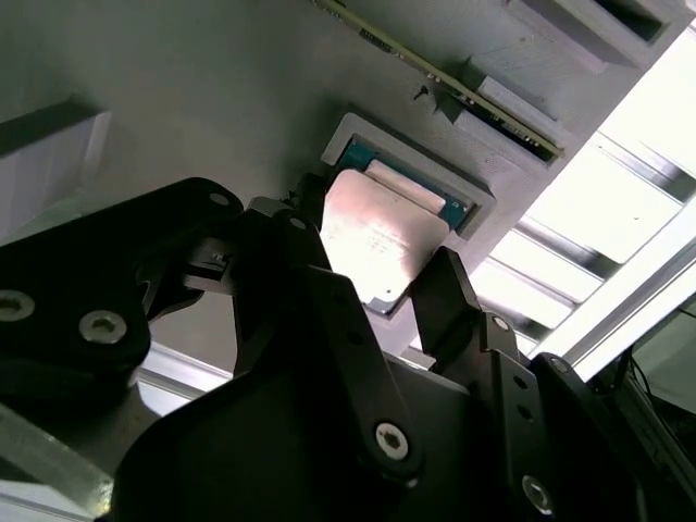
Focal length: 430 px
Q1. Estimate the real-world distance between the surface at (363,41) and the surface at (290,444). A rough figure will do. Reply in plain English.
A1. roughly 11cm

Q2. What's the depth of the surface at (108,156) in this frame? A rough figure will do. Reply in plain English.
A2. It's 15cm away.

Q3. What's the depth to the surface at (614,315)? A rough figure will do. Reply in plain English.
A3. That's 19cm.

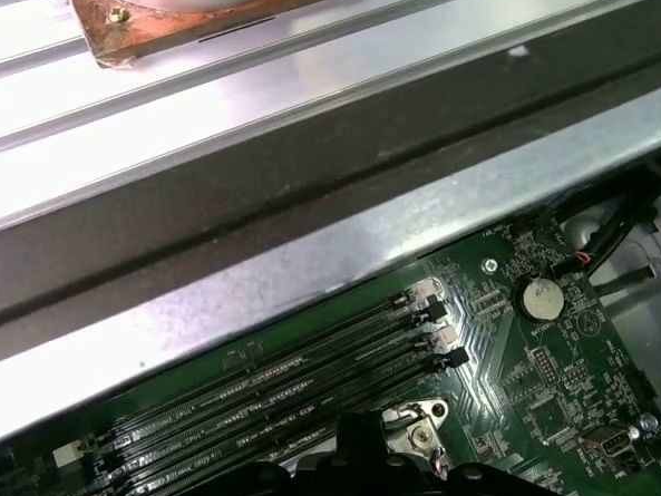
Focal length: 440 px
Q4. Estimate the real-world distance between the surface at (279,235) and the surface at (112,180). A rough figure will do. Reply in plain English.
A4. roughly 21cm

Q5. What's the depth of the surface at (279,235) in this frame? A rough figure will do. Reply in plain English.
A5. It's 5cm away.

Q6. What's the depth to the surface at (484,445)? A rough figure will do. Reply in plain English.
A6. That's 19cm.

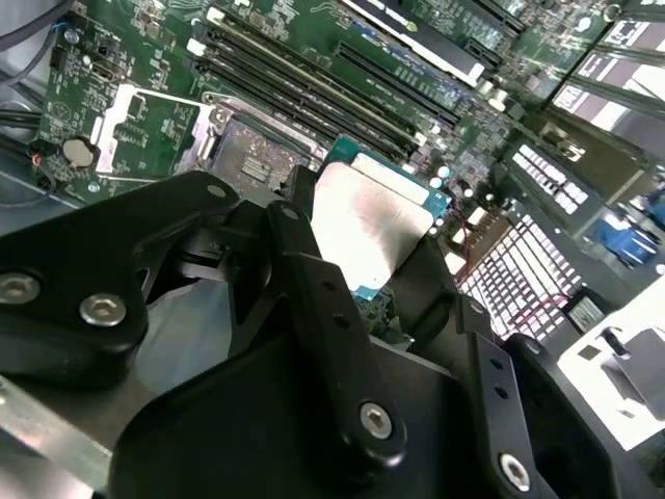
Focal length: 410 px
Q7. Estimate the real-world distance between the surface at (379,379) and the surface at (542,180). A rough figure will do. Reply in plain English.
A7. roughly 20cm

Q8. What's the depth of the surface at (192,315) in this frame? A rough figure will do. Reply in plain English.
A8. It's 28cm away.

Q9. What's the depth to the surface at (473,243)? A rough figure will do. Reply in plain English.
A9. That's 30cm.

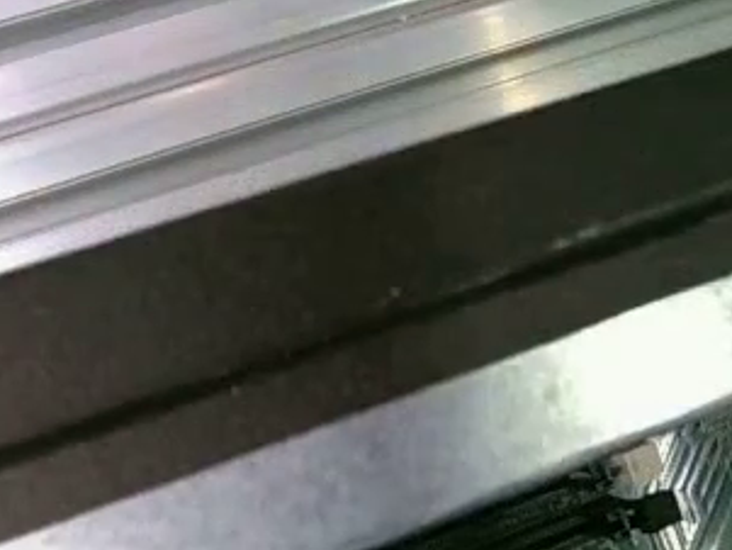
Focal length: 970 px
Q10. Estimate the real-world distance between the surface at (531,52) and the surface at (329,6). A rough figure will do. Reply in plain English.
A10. roughly 5cm

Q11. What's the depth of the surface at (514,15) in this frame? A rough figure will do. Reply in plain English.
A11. It's 24cm away.

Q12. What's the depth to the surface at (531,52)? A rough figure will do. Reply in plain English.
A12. That's 24cm.

